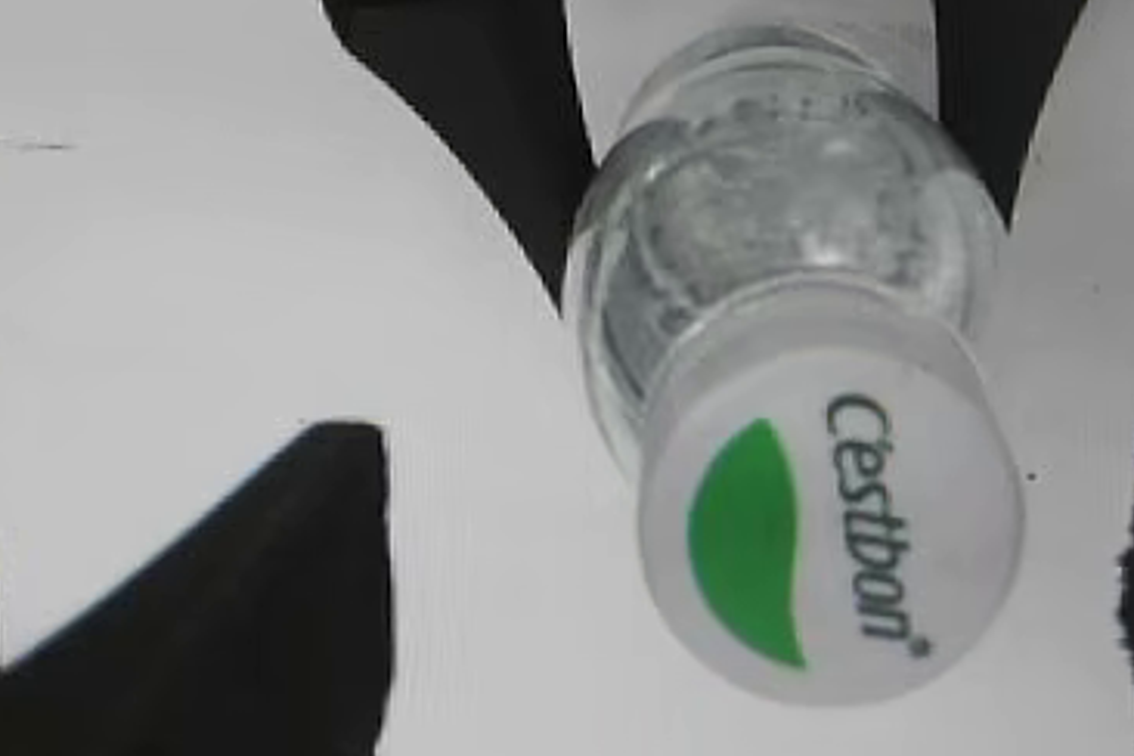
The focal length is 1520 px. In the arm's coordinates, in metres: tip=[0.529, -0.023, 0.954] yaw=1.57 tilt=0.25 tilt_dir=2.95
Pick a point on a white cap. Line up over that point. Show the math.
White cap: pixel (831, 525)
Going straight down, the gripper lands at: (770, 529)
Offset right in the picture ≈ 0.005 m
Offset up in the picture ≈ 0.000 m
Picture right, in the arm's axes = (cos(yaw), sin(yaw)) = (cos(1.57), sin(1.57)) = (0.001, 1.000)
Picture up, in the arm's axes = (-sin(yaw), cos(yaw)) = (-1.000, 0.001)
Move = offset right × picture right + offset up × picture up = 0.005 × (0.001, 1.000) + 0.000 × (-1.000, 0.001) = (0.000, 0.005) m
Goal = tip + move = (0.529, -0.023) + (0.000, 0.005) = (0.529, -0.018) m
Distance to move = √(0.000² + 0.005²) = 0.005 m
Lined up before the move (within 0.02 m)? 0.005 < 0.02, so yes
